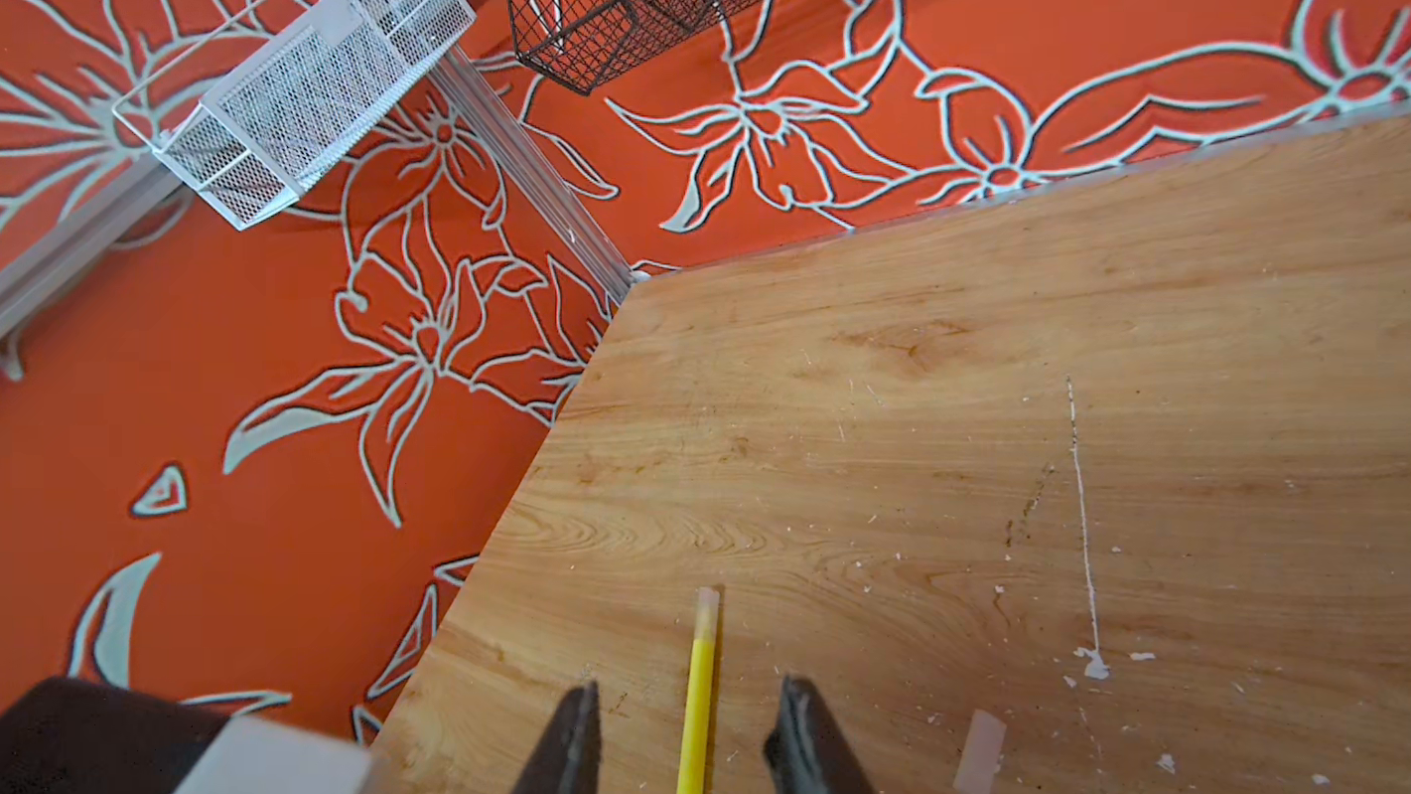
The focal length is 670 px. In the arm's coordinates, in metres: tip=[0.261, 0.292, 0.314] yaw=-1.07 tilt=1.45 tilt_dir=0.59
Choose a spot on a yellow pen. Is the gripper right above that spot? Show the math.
Yellow pen: at (707, 595)
Spot straight below the gripper: below the image
Error right in the image ≈ -0.174 m
Error up in the image ≈ 0.244 m
Image right, in the arm's axes = (cos(yaw), sin(yaw)) = (cos(-1.07), sin(-1.07)) = (0.480, -0.877)
Image up, in the arm's axes = (-sin(yaw), cos(yaw)) = (0.877, 0.480)
Move = error right × image right + error up × image up = -0.174 × (0.480, -0.877) + 0.244 × (0.877, 0.480) = (0.130, 0.270) m
Target = tip + move = (0.261, 0.292) + (0.130, 0.270) = (0.391, 0.562) m
Length of the move = √(0.130² + 0.270²) = 0.300 m
Lined up (within 0.02 m)? 0.300 ≥ 0.02, so no
